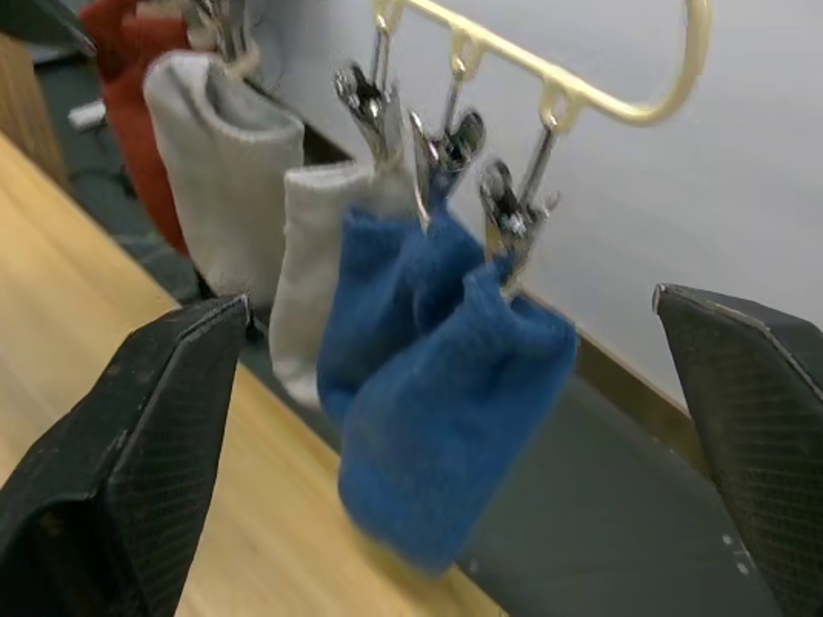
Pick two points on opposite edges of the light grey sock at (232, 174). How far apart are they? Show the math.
Real span ≈ 7.8 cm
Opposite edges: (172, 192), (302, 154)
Apparent span = √((302 − 172)² + (192 − 154)²) = 135 px
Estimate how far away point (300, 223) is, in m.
0.29
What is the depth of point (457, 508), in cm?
23.7
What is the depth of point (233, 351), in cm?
9.8
